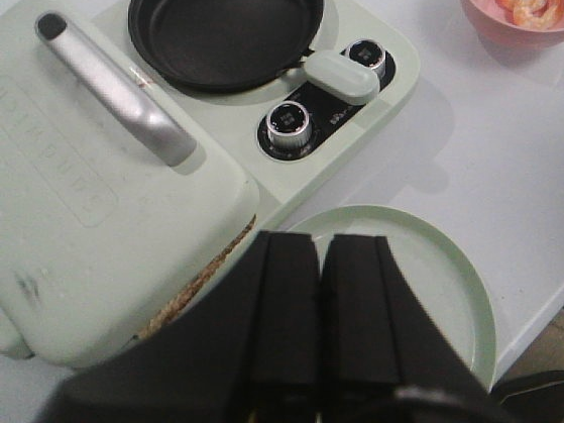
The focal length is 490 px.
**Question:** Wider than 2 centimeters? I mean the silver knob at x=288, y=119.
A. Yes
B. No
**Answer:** A

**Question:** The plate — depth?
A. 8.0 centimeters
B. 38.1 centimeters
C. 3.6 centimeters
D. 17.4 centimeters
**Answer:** B

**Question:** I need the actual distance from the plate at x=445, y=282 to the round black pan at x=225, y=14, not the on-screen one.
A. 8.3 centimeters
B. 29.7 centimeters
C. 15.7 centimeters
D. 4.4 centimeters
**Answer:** B

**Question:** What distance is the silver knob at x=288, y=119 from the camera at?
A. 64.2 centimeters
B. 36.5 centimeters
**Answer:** B

